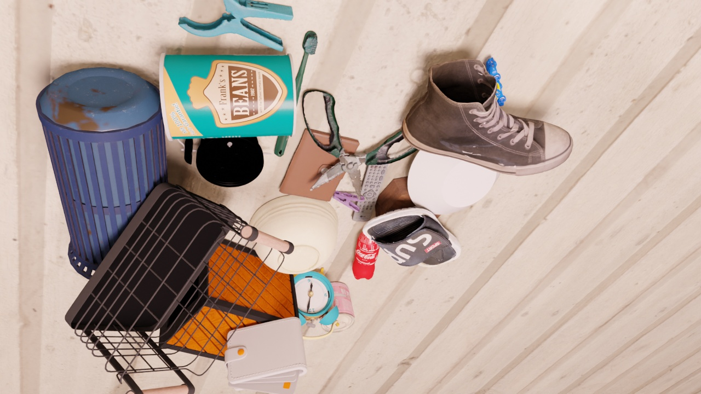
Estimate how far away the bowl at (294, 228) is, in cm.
81.8
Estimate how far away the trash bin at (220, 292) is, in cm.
84.1
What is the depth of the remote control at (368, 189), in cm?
80.7
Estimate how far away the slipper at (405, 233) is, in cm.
85.8
